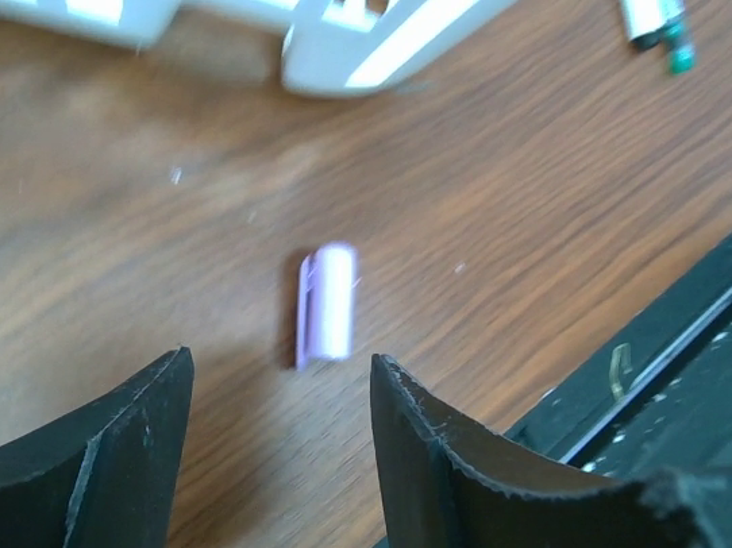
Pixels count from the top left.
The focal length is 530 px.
the lilac-pink pen cap located at [328, 271] L/R of the gripper ... right
the lilac-pink pen cap located at [328, 271] forward offset from the gripper tips along the tool axis ... 0.044 m
